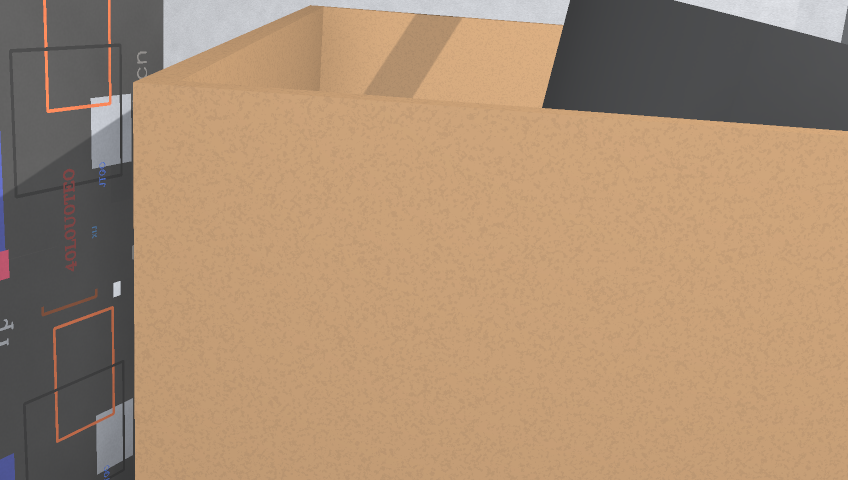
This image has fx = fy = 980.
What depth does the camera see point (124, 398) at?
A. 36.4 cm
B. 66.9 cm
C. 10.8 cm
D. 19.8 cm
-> A
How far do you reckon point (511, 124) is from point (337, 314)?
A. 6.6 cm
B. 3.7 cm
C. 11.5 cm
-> A
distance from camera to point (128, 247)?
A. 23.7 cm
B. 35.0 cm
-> B
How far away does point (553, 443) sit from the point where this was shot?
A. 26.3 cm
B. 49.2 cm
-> A
